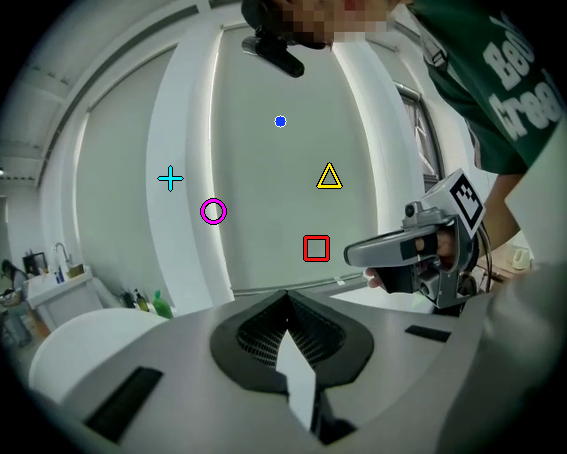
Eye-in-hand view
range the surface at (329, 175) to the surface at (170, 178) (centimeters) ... 61
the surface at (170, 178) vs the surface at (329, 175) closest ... surface at (170, 178)
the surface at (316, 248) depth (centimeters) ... 58
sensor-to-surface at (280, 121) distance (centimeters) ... 50
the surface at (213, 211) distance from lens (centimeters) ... 54
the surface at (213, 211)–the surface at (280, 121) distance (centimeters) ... 50
